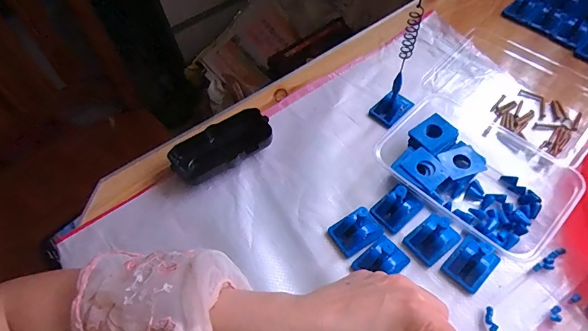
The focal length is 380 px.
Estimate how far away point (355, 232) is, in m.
0.333
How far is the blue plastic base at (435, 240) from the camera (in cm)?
34.9
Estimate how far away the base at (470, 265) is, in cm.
33.8
